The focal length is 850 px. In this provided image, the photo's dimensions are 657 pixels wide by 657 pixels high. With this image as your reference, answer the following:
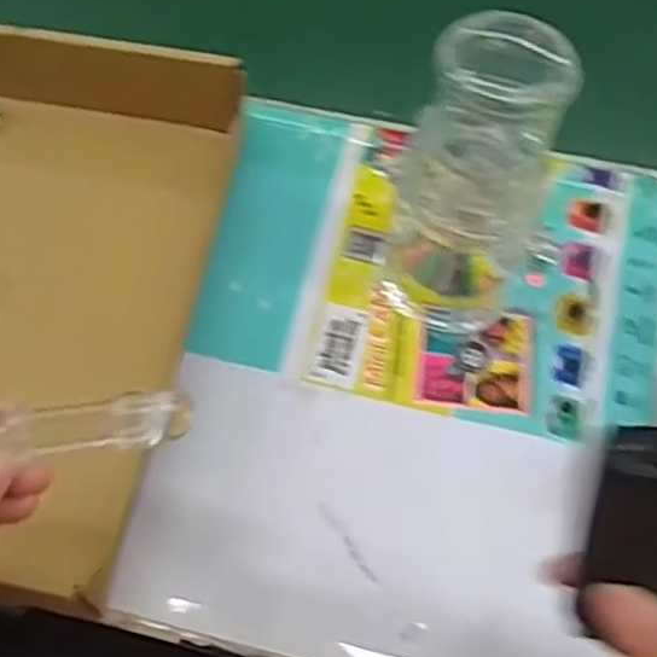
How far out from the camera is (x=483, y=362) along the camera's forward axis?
1.575 feet

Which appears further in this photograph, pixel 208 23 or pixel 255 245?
pixel 208 23

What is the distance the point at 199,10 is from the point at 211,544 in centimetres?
62.3

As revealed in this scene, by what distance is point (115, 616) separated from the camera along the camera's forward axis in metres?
0.414

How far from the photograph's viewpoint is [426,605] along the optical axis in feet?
1.399

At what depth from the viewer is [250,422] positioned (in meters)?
0.458

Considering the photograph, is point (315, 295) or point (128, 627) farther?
point (315, 295)

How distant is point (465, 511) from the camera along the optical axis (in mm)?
446

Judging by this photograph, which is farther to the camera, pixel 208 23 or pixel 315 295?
pixel 208 23

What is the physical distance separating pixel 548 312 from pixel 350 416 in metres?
0.131

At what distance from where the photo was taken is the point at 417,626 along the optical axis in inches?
16.45

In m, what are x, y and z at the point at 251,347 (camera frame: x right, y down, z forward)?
(-0.044, 0.011, 0.475)

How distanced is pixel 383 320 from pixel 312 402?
66 mm

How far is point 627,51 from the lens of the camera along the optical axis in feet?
3.052

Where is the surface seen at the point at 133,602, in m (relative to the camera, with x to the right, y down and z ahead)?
(-0.099, 0.139, 0.421)

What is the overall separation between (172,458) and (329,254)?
153 mm

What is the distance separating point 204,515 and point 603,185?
1.023 ft

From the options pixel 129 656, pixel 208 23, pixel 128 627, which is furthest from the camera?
pixel 208 23

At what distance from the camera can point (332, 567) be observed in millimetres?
434

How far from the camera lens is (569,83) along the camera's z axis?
34.9 centimetres

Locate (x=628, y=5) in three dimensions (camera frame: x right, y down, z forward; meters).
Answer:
(0.306, -0.330, 0.912)

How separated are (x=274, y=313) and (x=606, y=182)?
221mm

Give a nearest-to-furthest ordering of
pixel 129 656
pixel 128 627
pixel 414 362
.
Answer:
pixel 128 627 → pixel 414 362 → pixel 129 656
